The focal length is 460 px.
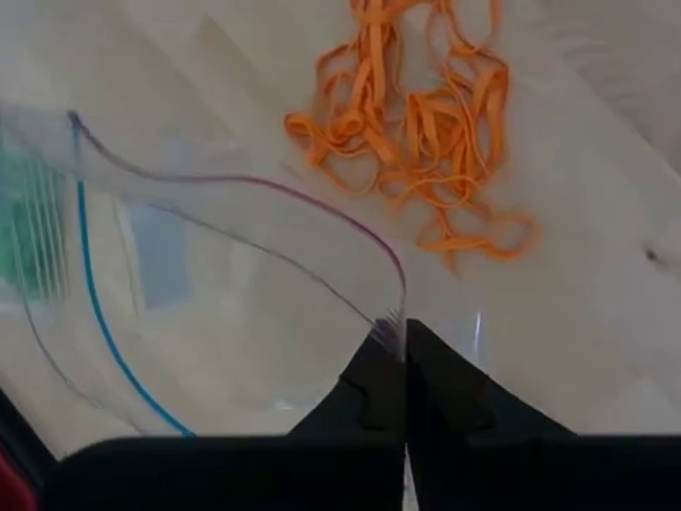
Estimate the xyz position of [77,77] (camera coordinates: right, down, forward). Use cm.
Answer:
(-20.2, -13.7, 36.2)

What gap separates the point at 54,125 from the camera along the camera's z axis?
1.233ft

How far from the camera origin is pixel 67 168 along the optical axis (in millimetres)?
377

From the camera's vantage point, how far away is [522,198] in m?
0.265

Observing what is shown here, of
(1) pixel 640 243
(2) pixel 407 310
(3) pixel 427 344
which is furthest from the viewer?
(2) pixel 407 310

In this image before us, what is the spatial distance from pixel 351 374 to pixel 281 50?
10.89 inches

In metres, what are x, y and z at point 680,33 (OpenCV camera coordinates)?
(0.177, -0.116, 0.228)

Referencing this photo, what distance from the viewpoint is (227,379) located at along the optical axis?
13.89 inches

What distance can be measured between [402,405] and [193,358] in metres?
0.325

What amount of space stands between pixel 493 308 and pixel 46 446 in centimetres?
42.0

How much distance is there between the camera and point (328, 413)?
6.3cm

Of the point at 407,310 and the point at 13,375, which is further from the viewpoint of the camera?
the point at 13,375

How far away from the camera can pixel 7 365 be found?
433mm

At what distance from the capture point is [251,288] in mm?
335

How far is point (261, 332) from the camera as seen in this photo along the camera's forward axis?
33.7 centimetres

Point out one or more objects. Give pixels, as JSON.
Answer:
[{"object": "clear plastic bag", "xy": [193, 256]}]

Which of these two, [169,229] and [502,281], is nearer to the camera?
[502,281]

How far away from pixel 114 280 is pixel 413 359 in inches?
13.90
